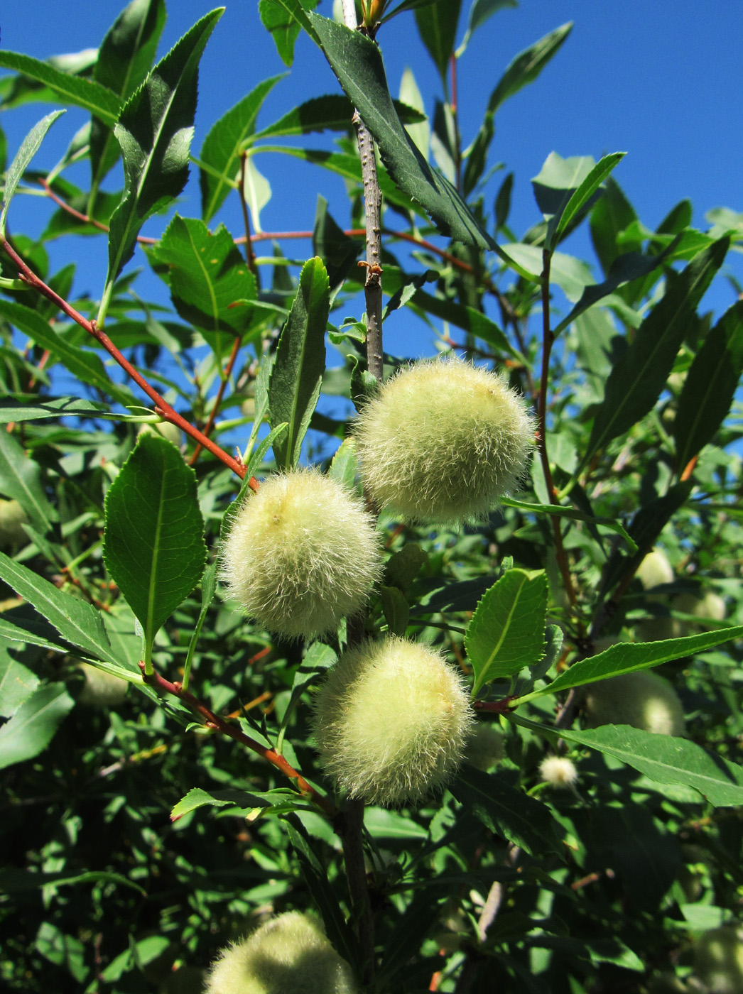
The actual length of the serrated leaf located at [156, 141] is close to 1.6 in.
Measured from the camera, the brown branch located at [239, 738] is 3.8 in away.
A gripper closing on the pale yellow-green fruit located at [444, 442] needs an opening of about 0.9 in.
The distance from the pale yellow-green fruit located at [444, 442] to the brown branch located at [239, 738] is 1.8 in.
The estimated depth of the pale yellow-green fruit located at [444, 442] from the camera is 3.7 in.
